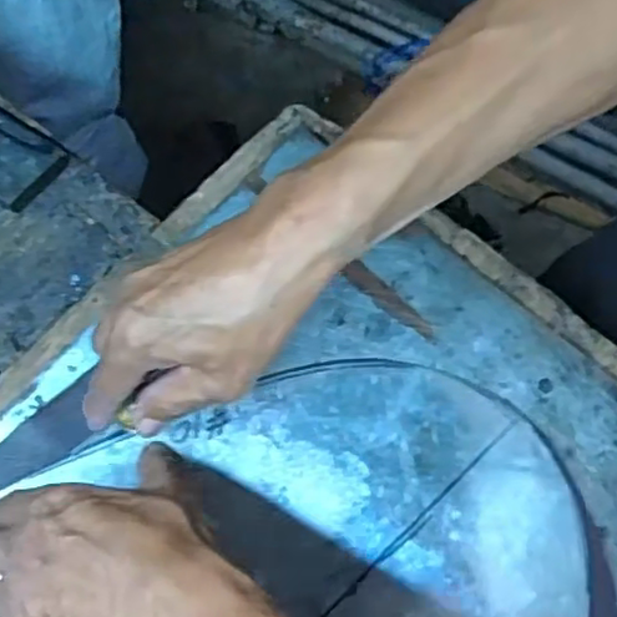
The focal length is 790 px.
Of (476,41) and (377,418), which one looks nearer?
(476,41)

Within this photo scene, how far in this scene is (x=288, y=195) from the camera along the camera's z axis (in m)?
0.34

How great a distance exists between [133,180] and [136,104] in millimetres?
208

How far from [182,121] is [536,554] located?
1291mm

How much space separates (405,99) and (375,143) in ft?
0.08

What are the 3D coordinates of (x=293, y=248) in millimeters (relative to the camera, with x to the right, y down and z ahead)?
(-7, -25, 325)

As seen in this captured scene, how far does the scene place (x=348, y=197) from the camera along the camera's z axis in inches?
12.70

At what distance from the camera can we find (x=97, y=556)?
0.30 metres

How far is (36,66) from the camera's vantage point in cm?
105.3

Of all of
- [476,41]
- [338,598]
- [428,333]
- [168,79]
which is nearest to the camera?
[476,41]

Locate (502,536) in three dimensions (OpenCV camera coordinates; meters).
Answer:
(0.096, 0.113, 0.408)

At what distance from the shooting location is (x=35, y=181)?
486 millimetres

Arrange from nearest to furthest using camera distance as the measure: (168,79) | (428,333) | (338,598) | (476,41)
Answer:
(476,41)
(338,598)
(428,333)
(168,79)

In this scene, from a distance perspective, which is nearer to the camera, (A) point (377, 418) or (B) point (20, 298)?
(A) point (377, 418)

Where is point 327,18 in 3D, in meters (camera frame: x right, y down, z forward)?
(0.037, -0.605, 1.642)

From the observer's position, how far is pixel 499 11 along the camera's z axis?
0.33 metres

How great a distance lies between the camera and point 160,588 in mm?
282

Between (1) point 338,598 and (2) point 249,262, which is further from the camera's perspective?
(1) point 338,598

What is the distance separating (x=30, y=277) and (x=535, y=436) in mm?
306

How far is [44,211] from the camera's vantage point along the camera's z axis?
0.50 metres

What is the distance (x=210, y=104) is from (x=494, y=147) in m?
1.32

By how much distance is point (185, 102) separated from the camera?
5.127ft

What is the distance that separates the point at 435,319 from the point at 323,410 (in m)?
0.08
